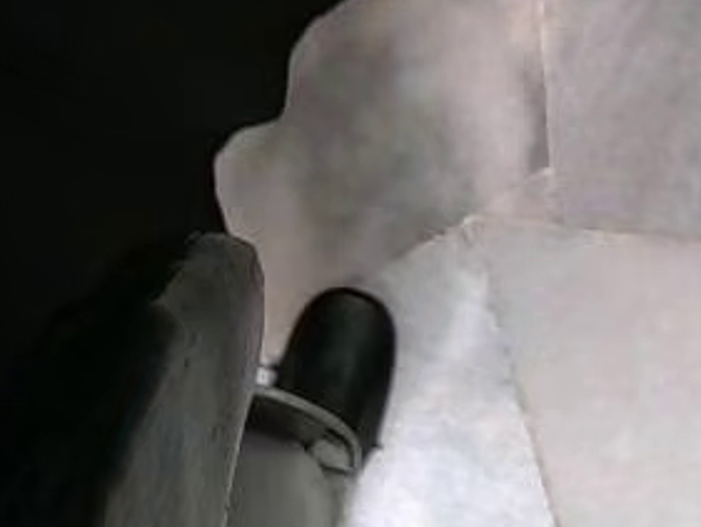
Query: distance from camera to the point at [472, 438]?
[1] 0.65 meters
[2] 0.45 meters
[3] 0.31 meters
Result: [1]
Query: distance from camera to the point at [245, 308]?
[1] 0.10 meters
[2] 0.05 meters
Result: [1]
Query: distance from camera to the point at [637, 91]?
[1] 0.29 meters
[2] 0.63 meters
[3] 0.20 meters
[4] 0.43 meters
Result: [2]
Query: distance from camera to the point at [153, 280]?
[1] 0.08 meters
[2] 0.04 meters
Result: [1]
Query: distance from camera to the point at [482, 258]?
[1] 0.64 meters
[2] 0.36 meters
Result: [1]
Query: distance from camera to the point at [300, 270]?
[1] 0.08 meters
[2] 0.63 meters
[3] 0.16 meters
[4] 0.32 meters
Result: [2]
